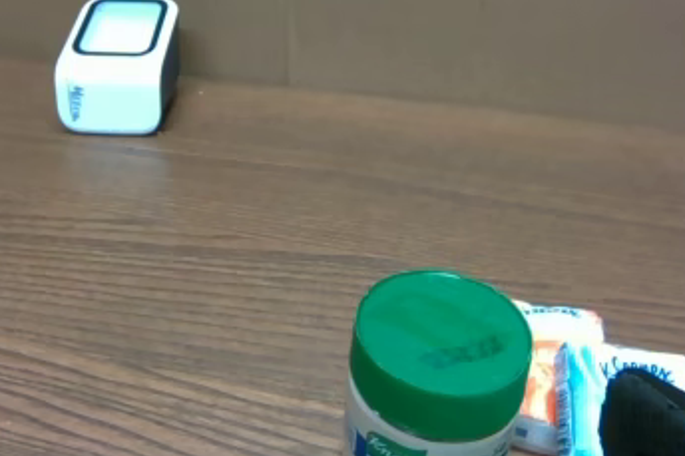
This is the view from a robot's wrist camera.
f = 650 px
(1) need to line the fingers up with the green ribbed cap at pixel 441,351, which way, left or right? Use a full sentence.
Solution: The green ribbed cap at pixel 441,351 is positioned to the gripper's right.
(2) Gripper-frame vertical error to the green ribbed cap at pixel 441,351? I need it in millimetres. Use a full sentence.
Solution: In the gripper's frame, the vertical correction needed to align with the green ribbed cap at pixel 441,351 is 85 millimetres down.
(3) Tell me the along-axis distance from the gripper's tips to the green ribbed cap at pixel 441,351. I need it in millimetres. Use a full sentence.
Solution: The along-axis distance from the fingertips to the green ribbed cap at pixel 441,351 works out to 108 millimetres.
